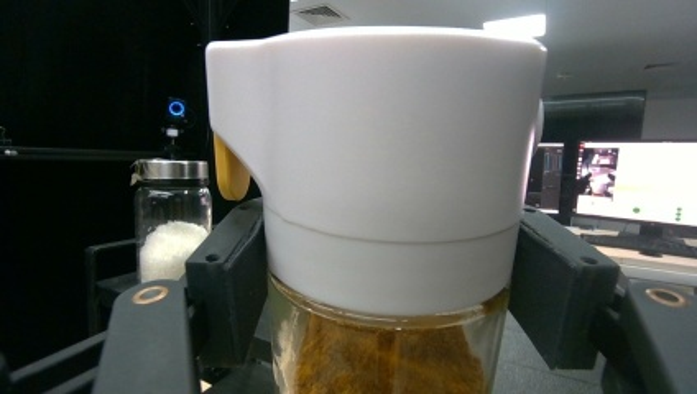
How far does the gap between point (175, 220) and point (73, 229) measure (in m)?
1.001

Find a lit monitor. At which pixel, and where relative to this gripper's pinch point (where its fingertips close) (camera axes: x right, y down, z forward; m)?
[636, 184], offset (1.230, -0.060, 1.408)

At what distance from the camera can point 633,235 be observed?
5.021 ft

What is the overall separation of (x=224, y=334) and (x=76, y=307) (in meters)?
1.256

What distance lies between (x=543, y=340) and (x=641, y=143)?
1.895 meters

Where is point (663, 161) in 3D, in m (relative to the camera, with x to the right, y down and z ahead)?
(1.314, -0.147, 1.478)

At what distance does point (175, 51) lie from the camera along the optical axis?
125.9 cm

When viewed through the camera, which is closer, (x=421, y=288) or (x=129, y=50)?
(x=421, y=288)

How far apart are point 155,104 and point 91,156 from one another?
299 millimetres

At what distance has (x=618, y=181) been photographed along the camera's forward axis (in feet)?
5.082

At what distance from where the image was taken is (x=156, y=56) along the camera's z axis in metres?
1.212

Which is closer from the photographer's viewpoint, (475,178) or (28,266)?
(475,178)

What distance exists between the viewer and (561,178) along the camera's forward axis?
1640 millimetres

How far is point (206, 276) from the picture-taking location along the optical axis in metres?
0.069

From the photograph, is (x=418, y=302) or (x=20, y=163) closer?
(x=418, y=302)

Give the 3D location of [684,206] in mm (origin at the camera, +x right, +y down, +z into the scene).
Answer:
(1371, 37, 1447)

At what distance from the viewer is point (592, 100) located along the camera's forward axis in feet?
14.663

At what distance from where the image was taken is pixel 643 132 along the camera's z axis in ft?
14.431
